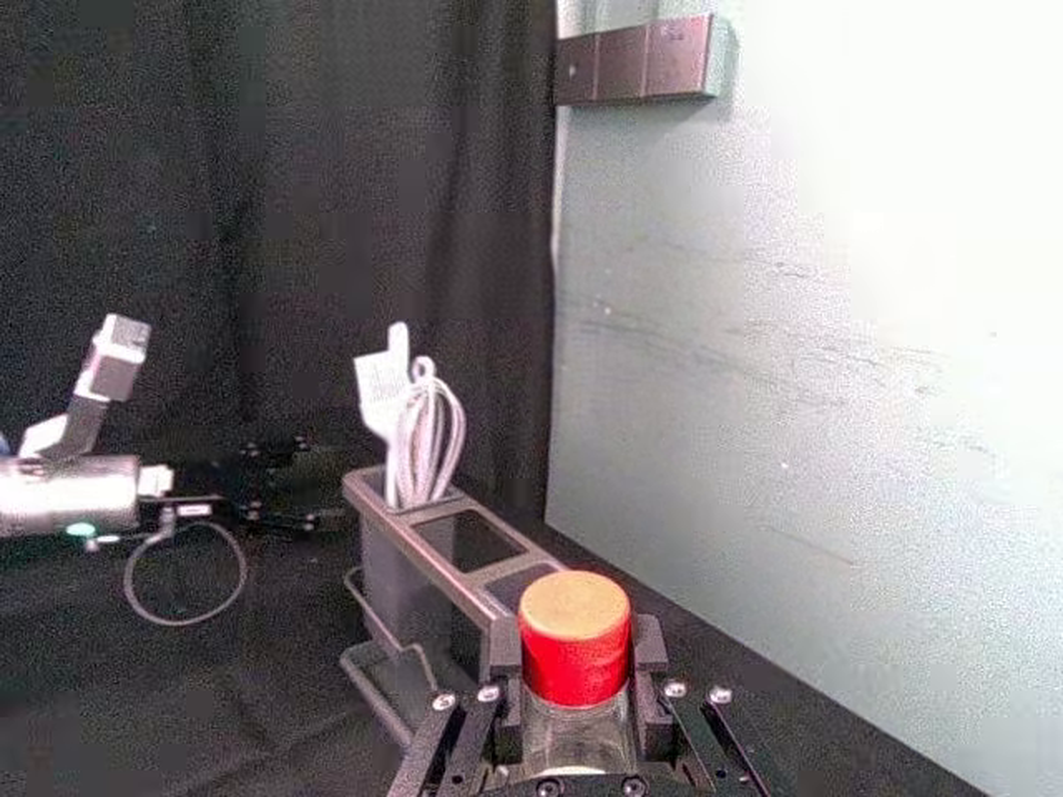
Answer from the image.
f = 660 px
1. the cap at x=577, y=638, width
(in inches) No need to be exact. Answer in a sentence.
From the image, the width of the cap at x=577, y=638 is estimated at 1 inch.
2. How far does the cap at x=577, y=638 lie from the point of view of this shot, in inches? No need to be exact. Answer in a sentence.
The estimated depth of the cap at x=577, y=638 from the camera is 5 inches.
